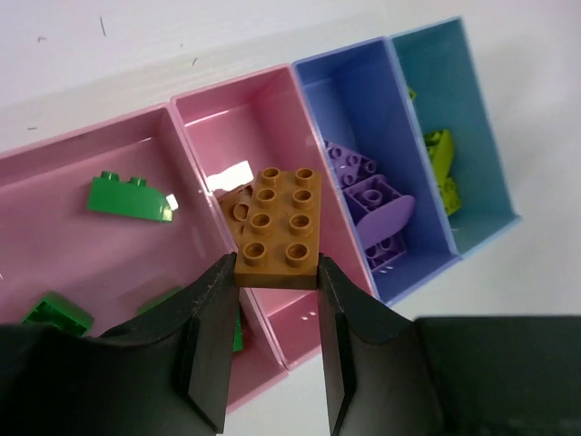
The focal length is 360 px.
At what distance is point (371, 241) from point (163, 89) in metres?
0.185

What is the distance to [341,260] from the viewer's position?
0.825 ft

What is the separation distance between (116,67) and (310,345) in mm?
221

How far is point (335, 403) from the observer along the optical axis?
8.8 cm

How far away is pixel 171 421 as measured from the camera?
6.9 centimetres

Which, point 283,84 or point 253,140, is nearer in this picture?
point 283,84

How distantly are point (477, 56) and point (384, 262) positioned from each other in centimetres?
24.8

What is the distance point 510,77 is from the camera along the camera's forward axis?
0.386 metres

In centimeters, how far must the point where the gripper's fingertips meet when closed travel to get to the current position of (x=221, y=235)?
5.9

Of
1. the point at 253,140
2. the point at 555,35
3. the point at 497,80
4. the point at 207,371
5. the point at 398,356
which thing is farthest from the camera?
the point at 555,35

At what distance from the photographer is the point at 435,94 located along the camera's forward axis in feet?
0.996

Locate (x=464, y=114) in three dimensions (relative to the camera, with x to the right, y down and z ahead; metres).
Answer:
(0.139, -0.084, 0.289)

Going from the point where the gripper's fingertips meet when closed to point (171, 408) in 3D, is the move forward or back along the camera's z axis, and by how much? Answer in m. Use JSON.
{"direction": "back", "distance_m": 0.084}

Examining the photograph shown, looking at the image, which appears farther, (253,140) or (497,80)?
(497,80)

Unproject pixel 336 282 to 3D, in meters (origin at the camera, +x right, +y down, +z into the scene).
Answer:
(0.013, 0.020, 0.109)

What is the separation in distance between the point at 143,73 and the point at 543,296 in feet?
1.542

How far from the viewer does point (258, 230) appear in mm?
143

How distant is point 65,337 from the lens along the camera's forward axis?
0.039 meters

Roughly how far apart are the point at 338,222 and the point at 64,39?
0.691ft

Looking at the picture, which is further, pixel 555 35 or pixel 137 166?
pixel 555 35

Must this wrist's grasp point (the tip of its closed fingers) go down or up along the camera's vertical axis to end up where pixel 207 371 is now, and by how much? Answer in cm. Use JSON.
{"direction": "down", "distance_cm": 2.1}

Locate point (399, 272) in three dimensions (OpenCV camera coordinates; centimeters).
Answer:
(8.0, 4.1, 26.9)

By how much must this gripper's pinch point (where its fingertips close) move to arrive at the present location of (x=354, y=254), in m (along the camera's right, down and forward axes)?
(0.046, 0.005, 0.084)

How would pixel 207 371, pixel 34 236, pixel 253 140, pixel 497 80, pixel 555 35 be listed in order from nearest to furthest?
pixel 207 371
pixel 34 236
pixel 253 140
pixel 497 80
pixel 555 35

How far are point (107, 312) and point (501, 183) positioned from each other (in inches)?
12.14

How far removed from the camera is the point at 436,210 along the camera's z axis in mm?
257

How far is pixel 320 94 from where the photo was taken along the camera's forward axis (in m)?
0.292
